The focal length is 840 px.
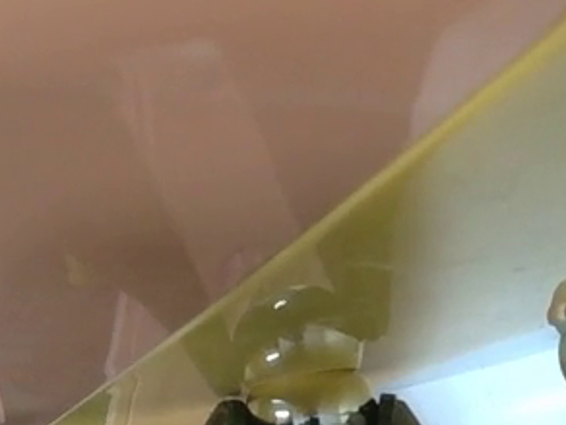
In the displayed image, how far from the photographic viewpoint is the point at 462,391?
1.016ft

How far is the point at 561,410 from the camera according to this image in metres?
0.268

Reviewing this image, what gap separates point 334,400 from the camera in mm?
131

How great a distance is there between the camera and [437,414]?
32.5 centimetres
